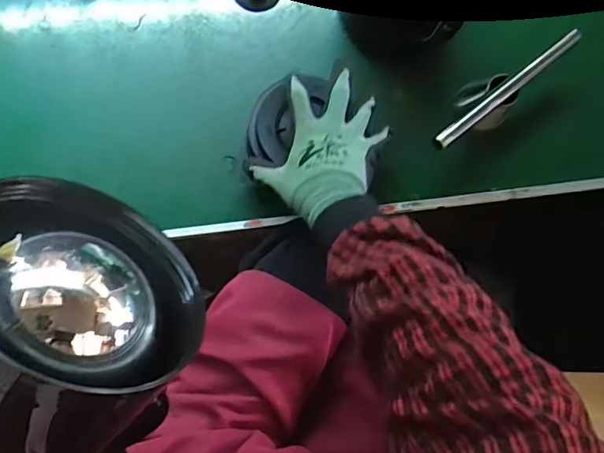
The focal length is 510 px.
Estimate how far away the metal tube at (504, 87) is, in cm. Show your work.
Edges: (436, 146), (580, 30)
Actual size ≈ 19.5 cm
Apparent size = √((580 - 436)² + (146 - 30)²) = 185 px
Distance from the camera = focal length · actual size / apparent size = 510 · 19.5 / 185 = 53.8 cm
